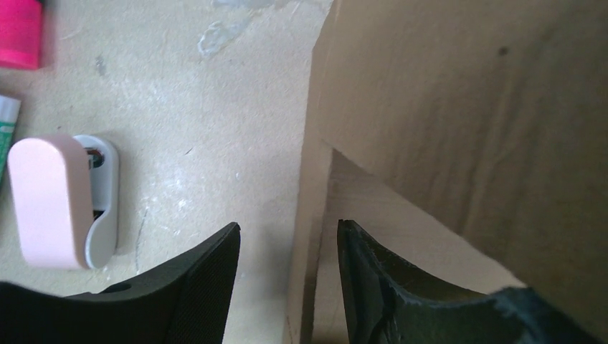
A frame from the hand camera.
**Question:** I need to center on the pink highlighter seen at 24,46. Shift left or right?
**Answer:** Left

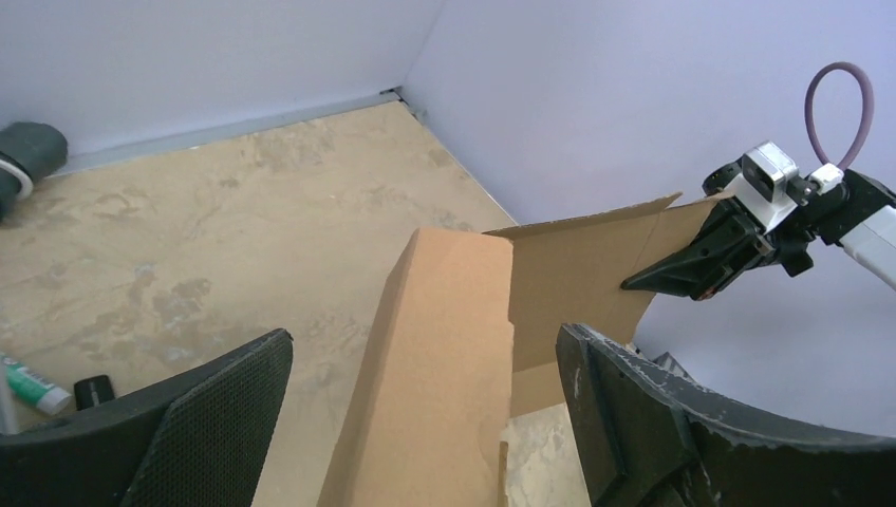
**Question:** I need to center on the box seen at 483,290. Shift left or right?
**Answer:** Right

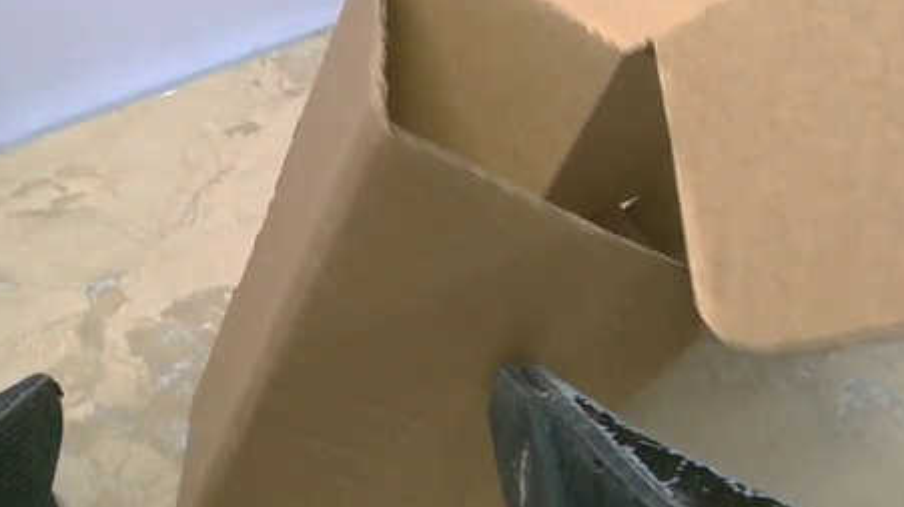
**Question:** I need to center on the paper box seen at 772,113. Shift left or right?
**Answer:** Right

